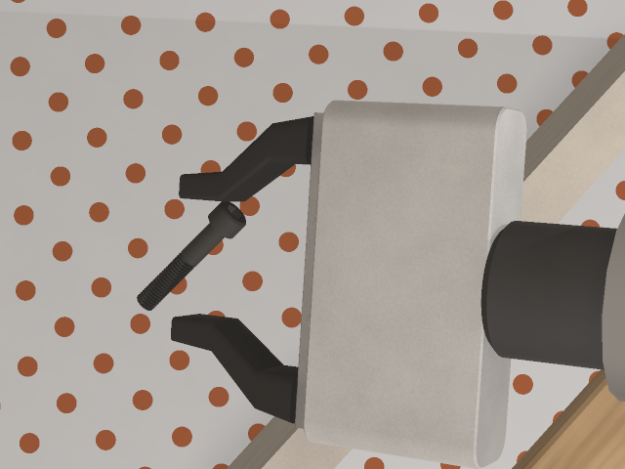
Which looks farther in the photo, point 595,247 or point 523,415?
point 523,415

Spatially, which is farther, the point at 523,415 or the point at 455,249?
the point at 523,415

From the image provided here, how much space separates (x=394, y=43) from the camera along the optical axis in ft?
4.492

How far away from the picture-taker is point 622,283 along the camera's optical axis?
1.377ft

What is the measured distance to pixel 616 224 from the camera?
135.5 cm

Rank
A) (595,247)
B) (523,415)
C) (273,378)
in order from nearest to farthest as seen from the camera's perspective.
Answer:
1. (595,247)
2. (273,378)
3. (523,415)

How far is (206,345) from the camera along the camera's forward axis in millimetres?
509

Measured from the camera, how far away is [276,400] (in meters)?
0.493

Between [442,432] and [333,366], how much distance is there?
4.4cm

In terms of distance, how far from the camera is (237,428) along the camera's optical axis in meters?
1.340

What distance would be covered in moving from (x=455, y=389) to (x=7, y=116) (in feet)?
3.216

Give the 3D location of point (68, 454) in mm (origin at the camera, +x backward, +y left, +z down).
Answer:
(-1338, 231, 209)

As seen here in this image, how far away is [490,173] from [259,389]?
4.53 inches

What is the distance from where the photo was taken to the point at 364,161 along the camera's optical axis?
47.4 centimetres

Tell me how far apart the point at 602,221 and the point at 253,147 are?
2.982 ft

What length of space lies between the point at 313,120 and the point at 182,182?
0.188 ft

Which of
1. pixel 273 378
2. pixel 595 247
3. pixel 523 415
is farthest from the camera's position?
pixel 523 415

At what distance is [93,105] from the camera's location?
1.365 metres

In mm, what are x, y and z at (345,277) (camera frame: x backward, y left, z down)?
(-478, -11, 15)

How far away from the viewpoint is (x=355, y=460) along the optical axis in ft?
4.387

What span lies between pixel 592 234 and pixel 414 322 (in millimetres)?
66

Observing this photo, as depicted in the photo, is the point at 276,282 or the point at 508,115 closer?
the point at 508,115

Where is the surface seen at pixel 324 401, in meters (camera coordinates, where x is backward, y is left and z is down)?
(-0.482, -0.004, 0.057)
